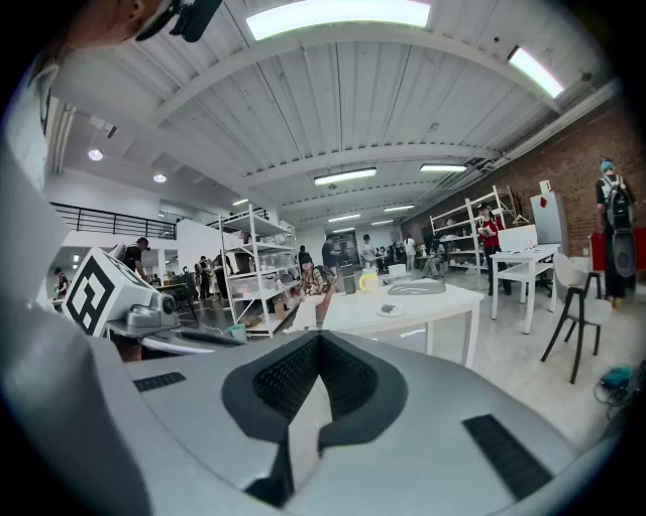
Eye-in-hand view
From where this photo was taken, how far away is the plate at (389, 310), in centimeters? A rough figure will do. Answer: 64 cm
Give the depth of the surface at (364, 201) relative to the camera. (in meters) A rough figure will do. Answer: 4.85 m
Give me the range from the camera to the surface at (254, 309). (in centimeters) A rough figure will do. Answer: 288 cm
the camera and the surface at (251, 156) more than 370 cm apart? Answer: no
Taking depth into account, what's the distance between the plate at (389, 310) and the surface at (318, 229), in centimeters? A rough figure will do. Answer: 492 cm
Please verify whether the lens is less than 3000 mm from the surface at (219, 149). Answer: yes
